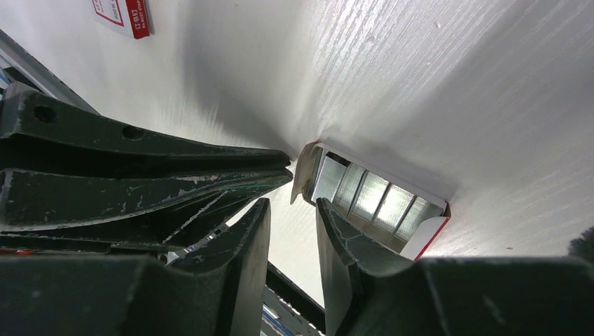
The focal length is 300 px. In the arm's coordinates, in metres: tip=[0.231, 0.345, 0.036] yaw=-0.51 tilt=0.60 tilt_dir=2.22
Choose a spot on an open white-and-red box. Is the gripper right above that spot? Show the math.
Open white-and-red box: at (429, 236)
Spot straight below the gripper: (318, 173)
Offset right in the image ≈ 0.063 m
Offset up in the image ≈ -0.008 m
Image right, in the arm's axes = (cos(yaw), sin(yaw)) = (cos(-0.51), sin(-0.51)) = (0.873, -0.488)
Image up, in the arm's axes = (-sin(yaw), cos(yaw)) = (0.488, 0.873)
Move = offset right × image right + offset up × image up = 0.063 × (0.873, -0.488) + (-0.008) × (0.488, 0.873) = (0.051, -0.038) m
Goal = tip + move = (0.231, 0.345) + (0.051, -0.038) = (0.282, 0.307) m
Distance to move = √(0.051² + (-0.038)²) = 0.064 m
Lined up (within 0.02 m)? 0.064 ≥ 0.02, so no
